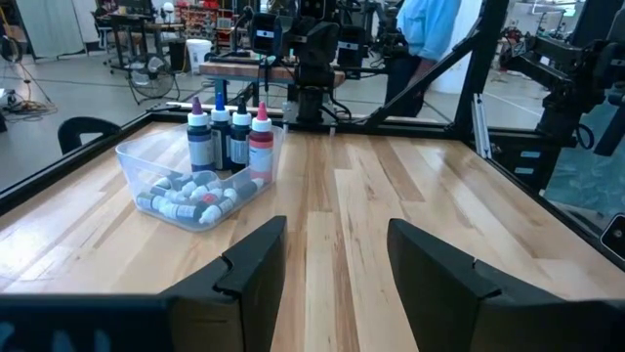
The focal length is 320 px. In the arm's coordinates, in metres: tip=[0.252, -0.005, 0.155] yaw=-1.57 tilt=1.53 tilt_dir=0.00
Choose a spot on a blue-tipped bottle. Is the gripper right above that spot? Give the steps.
Blue-tipped bottle: at (220, 116)
Where the gripper would land: below the picture
Gap right in the picture ≈ -0.156 m
Gap up in the picture ≈ 0.387 m
Picture right, in the arm's axes = (cos(yaw), sin(yaw)) = (cos(-1.57), sin(-1.57)) = (0.001, -1.000)
Picture up, in the arm's axes = (-sin(yaw), cos(yaw)) = (1.000, 0.001)
Move = gap right · picture right + gap up · picture up = -0.156 · (0.001, -1.000) + 0.387 · (1.000, 0.001) = (0.387, 0.156) m
New position = tip + move = (0.252, -0.005) + (0.387, 0.156) = (0.639, 0.151) m
Distance to move = √(0.387² + 0.156²) = 0.417 m
Lined up (within 0.02 m)? 0.417 ≥ 0.02, so no
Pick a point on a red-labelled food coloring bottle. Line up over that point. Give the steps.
Red-labelled food coloring bottle: at (261, 135)
Where the gripper would land: below the picture
Gap right in the picture ≈ -0.088 m
Gap up in the picture ≈ 0.354 m
Picture right, in the arm's axes = (cos(yaw), sin(yaw)) = (cos(-1.57), sin(-1.57)) = (0.001, -1.000)
Picture up, in the arm's axes = (-sin(yaw), cos(yaw)) = (1.000, 0.001)
Move = gap right · picture right + gap up · picture up = -0.088 · (0.001, -1.000) + 0.354 · (1.000, 0.001) = (0.354, 0.088) m
New position = tip + move = (0.252, -0.005) + (0.354, 0.088) = (0.606, 0.083) m
Distance to move = √(0.354² + 0.088²) = 0.365 m
Lined up to begin with (within 0.02 m)? 0.365 ≥ 0.02, so no
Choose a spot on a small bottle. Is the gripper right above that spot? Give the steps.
Small bottle: at (198, 131)
Where the gripper would land: below the picture
Gap right in the picture ≈ -0.187 m
Gap up in the picture ≈ 0.377 m
Picture right, in the arm's axes = (cos(yaw), sin(yaw)) = (cos(-1.57), sin(-1.57)) = (0.001, -1.000)
Picture up, in the arm's axes = (-sin(yaw), cos(yaw)) = (1.000, 0.001)
Move = gap right · picture right + gap up · picture up = -0.187 · (0.001, -1.000) + 0.377 · (1.000, 0.001) = (0.377, 0.187) m
New position = tip + move = (0.252, -0.005) + (0.377, 0.187) = (0.629, 0.182) m
Distance to move = √(0.377² + 0.187²) = 0.421 m
Lined up (within 0.02 m)? 0.421 ≥ 0.02, so no
